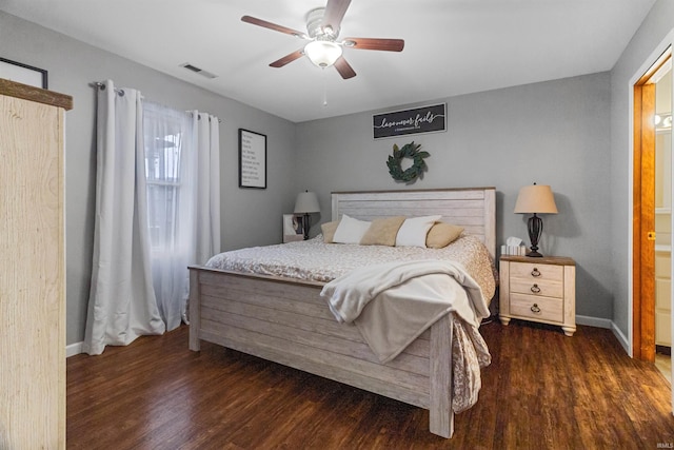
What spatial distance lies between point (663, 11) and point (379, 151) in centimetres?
272

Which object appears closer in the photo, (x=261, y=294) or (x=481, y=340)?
(x=481, y=340)

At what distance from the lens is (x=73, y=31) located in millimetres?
2436

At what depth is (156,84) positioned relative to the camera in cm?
309

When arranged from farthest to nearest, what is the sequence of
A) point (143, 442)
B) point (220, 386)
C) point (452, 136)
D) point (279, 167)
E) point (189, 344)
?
point (279, 167) → point (452, 136) → point (189, 344) → point (220, 386) → point (143, 442)

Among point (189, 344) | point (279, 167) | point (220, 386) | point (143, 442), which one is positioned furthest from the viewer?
point (279, 167)

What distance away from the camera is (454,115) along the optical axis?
3793 millimetres

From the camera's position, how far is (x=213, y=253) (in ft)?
11.7

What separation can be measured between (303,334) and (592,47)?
3157 mm

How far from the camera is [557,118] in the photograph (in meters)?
3.29

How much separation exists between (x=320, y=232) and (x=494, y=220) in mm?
2321

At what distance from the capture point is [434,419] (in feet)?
5.39

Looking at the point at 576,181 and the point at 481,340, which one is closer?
the point at 481,340

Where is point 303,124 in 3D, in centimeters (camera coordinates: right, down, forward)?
(-49, -147, 488)

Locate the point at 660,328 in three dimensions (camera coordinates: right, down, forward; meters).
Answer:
(2.47, 0.79, 2.53)

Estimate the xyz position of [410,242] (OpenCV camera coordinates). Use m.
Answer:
(0.72, 0.18, 3.26)

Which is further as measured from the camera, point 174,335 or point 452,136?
point 452,136

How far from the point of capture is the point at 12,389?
731 mm

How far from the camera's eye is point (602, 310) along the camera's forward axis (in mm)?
3168

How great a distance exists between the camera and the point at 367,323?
1.84 meters

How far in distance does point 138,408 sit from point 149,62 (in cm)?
275

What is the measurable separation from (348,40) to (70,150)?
2.23 meters

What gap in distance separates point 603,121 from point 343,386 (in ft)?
10.9
